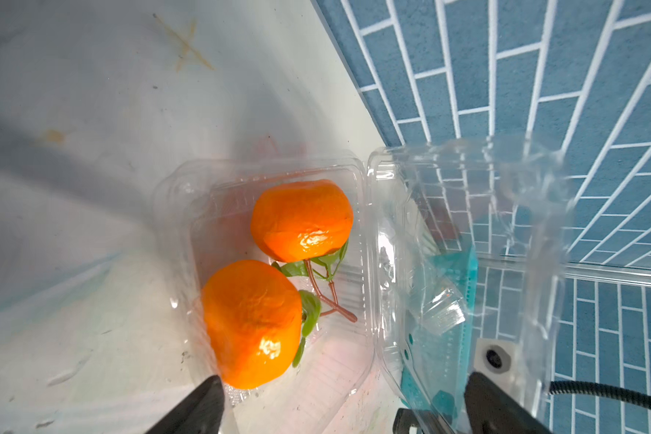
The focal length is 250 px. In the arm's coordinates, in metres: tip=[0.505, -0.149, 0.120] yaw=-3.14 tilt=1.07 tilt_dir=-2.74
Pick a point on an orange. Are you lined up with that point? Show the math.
Orange: pixel (251, 300)
Spot straight below the gripper: (269, 345)
Gap right in the picture ≈ -0.002 m
Gap up in the picture ≈ 0.020 m
Picture right, in the arm's axes = (cos(yaw), sin(yaw)) = (cos(-3.14), sin(-3.14)) = (-1.000, -0.002)
Picture up, in the arm's axes = (-sin(yaw), cos(yaw)) = (0.002, -1.000)
Move = gap right × picture right + gap up × picture up = -0.002 × (-1.000, -0.002) + 0.020 × (0.002, -1.000) = (0.002, -0.020) m
Target = tip + move = (0.505, -0.149) + (0.002, -0.020) = (0.507, -0.169) m
Distance to move = √(0.002² + (-0.020)²) = 0.02010 m
Lined up (within 0.02 m)? 0.02010 ≥ 0.02, so no
